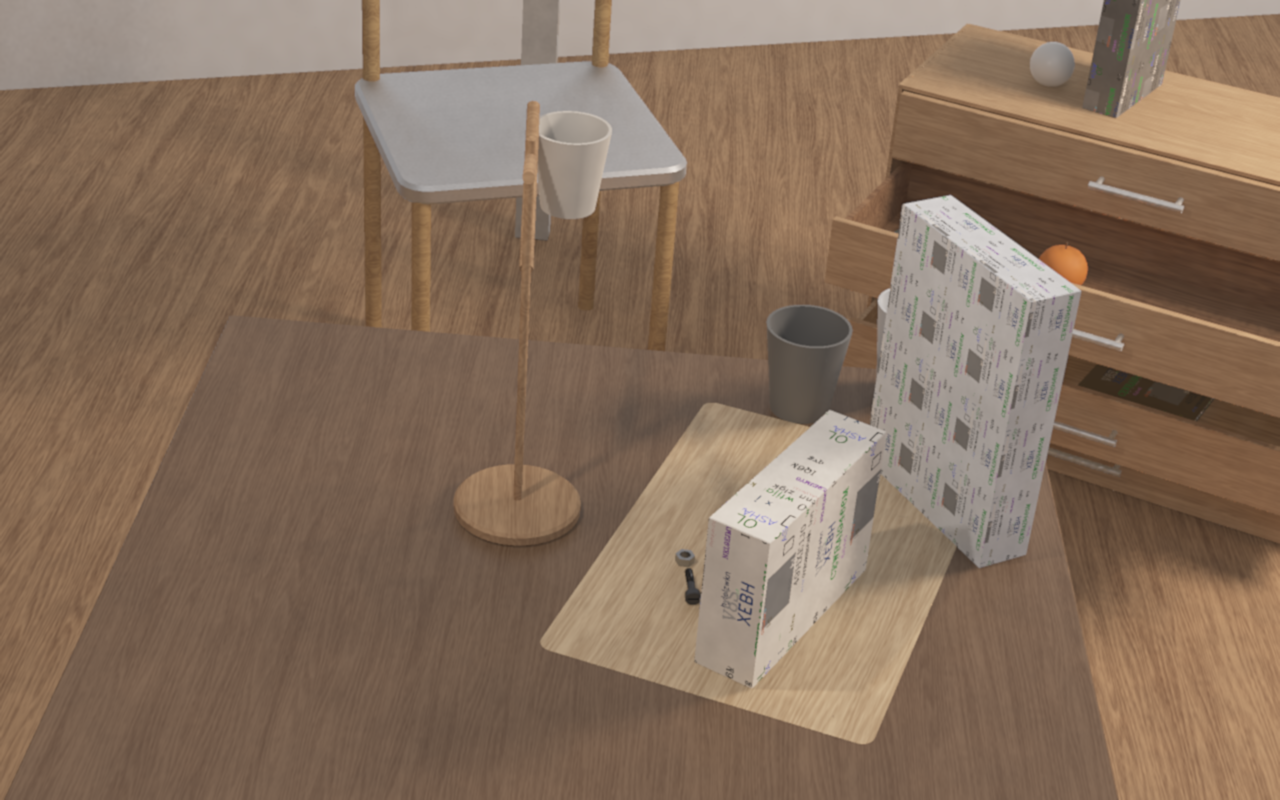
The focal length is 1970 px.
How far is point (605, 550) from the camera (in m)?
1.851
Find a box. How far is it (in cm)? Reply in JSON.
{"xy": [788, 547], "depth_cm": 165.3}
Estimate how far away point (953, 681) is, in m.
1.722
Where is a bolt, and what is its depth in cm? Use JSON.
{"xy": [691, 589], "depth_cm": 178.4}
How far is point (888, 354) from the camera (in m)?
1.932
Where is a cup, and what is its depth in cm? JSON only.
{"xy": [805, 360], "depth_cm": 200.6}
